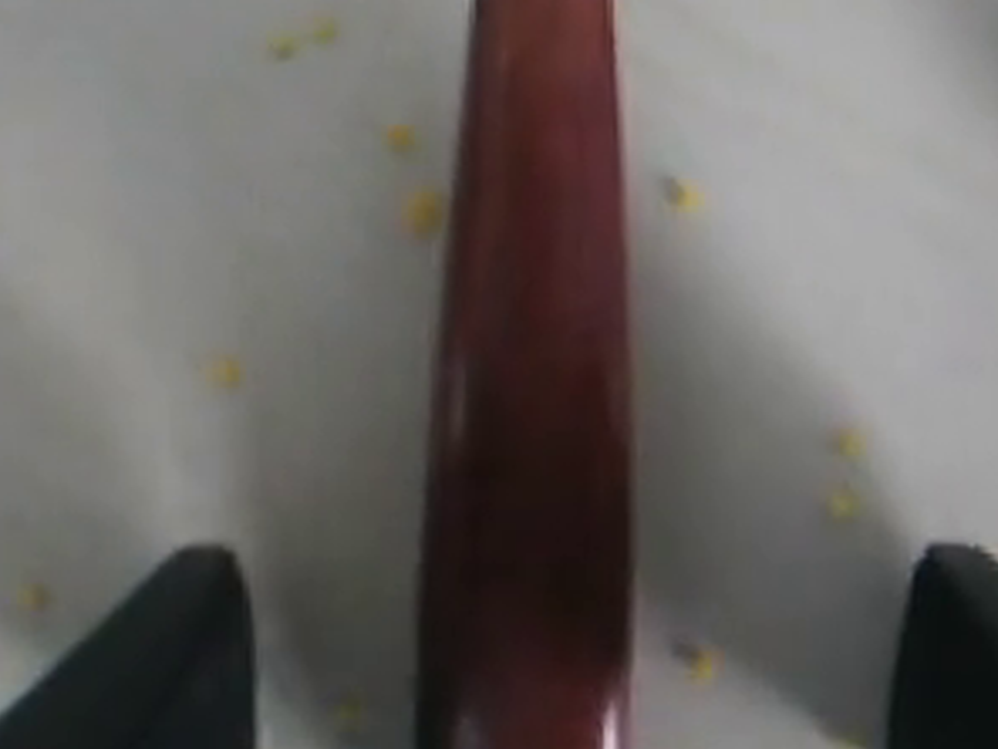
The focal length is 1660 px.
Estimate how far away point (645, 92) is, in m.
0.123
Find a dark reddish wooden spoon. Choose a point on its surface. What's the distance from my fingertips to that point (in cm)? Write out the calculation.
Where the fingertips would meet: at (582, 663), depth: about 12.0 cm
Dark reddish wooden spoon: at (524, 605), depth: about 12.3 cm
Forward = object depth - fingertip depth = 12.3 - 12.0 = 0.3 cm
Right of the fingertips: about -0.4 cm
Down from the fingertips: about -0.4 cm
Distance = sqrt(forward^2 + right^2 + down^2) = sqrt(0.3^2 + (-0.4)^2 + (-0.4)^2) = 0.6 cm
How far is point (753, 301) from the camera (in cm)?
12.4
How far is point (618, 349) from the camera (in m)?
0.123
